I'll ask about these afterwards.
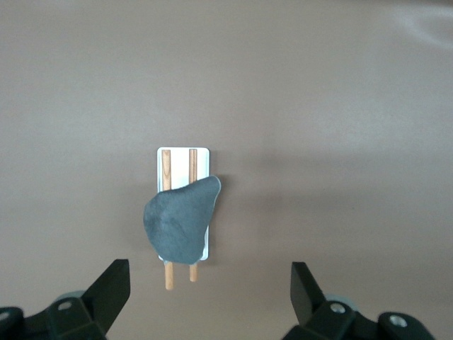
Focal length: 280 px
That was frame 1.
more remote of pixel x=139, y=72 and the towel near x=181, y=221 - pixel x=139, y=72
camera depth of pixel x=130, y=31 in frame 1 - 54 cm
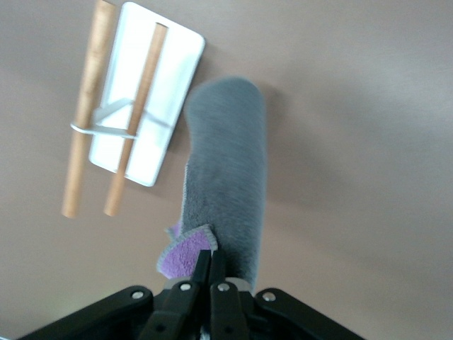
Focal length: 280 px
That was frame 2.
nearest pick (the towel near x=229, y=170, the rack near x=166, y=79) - the towel
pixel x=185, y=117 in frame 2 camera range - 40 cm
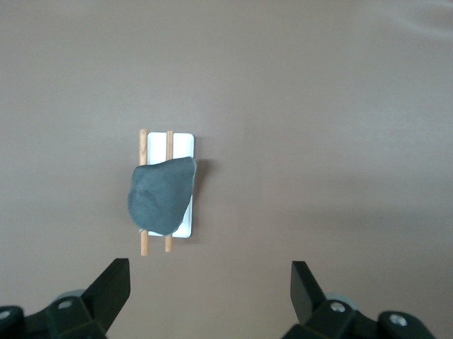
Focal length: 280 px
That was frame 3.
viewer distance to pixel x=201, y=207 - 63 cm
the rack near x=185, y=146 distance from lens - 62 cm
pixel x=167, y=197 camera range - 52 cm
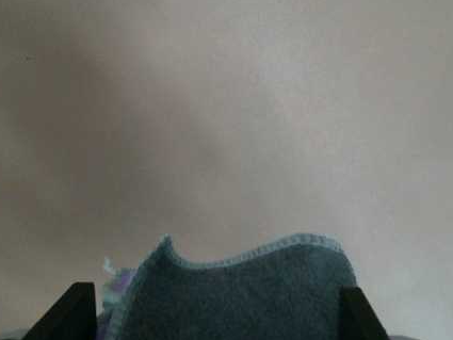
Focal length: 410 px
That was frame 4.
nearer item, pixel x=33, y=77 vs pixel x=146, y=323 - pixel x=146, y=323
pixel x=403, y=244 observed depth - 55 cm
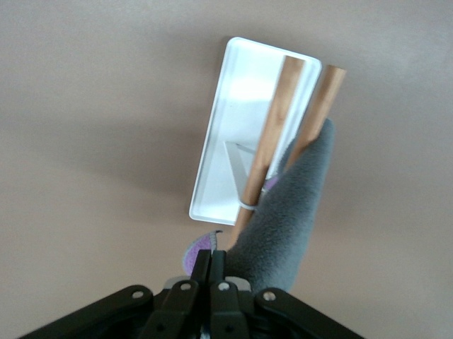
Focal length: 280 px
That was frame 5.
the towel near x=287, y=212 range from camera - 18 cm
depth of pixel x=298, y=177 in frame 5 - 21 cm
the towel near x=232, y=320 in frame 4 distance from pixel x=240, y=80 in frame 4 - 27 cm
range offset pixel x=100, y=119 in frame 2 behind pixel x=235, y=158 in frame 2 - 12 cm
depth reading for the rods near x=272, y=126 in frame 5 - 20 cm
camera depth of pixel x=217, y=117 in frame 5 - 32 cm
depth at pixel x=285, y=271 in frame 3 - 63 cm
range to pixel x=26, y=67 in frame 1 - 54 cm
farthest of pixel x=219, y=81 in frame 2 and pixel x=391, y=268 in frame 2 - pixel x=391, y=268 in frame 2
